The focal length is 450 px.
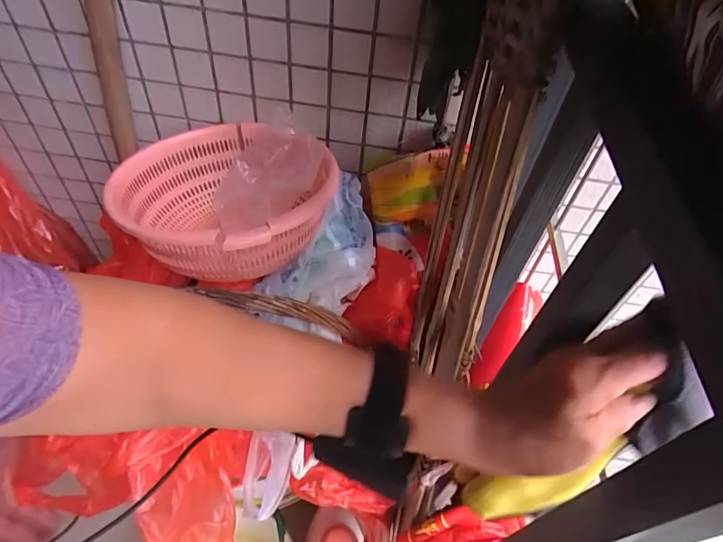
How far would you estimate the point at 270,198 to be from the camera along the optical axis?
54.5 centimetres

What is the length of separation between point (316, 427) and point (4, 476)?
0.937 meters

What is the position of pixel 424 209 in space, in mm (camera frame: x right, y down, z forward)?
(85, -83, 603)

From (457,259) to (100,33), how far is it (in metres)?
0.458

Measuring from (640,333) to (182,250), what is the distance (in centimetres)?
39.5

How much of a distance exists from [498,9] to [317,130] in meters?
0.328

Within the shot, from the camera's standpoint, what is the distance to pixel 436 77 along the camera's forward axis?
436 millimetres

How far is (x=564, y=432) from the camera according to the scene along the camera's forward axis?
23.7 centimetres

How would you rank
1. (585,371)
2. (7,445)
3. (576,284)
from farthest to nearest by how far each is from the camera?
1. (7,445)
2. (576,284)
3. (585,371)

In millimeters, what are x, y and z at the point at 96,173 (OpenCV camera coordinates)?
(-433, -159, 728)

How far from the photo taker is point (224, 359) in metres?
0.248

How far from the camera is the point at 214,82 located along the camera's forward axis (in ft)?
1.896

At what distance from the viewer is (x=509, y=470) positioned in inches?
9.68

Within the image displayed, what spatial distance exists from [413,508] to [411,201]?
36.7 centimetres

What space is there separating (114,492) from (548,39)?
0.650 metres

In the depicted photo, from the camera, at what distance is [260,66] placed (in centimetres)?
55.6

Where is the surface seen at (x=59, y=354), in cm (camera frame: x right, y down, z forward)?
(-13.1, 3.6, 19.4)

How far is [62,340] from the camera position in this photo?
0.194m

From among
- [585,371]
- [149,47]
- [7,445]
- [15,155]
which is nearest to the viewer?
[585,371]

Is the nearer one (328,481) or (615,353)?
(615,353)

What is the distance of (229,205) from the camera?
21.55 inches

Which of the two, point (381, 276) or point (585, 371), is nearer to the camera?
point (585, 371)

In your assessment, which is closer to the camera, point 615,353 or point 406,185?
point 615,353
